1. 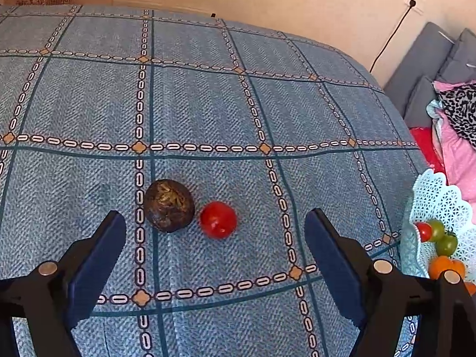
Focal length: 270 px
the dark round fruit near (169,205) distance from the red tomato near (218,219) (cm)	3.7
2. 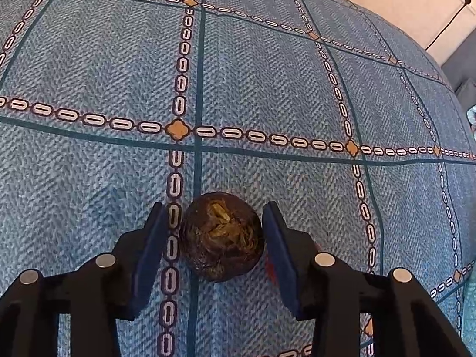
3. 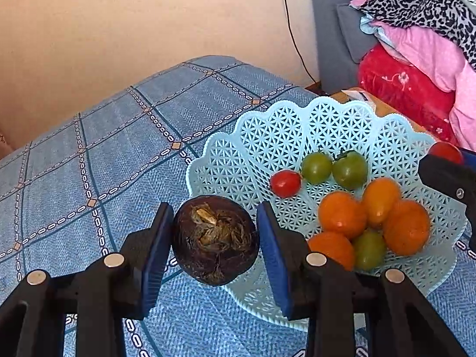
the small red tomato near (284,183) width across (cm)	2.8
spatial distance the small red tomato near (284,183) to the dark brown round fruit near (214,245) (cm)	13.3
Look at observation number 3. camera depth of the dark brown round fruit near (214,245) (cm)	10.1
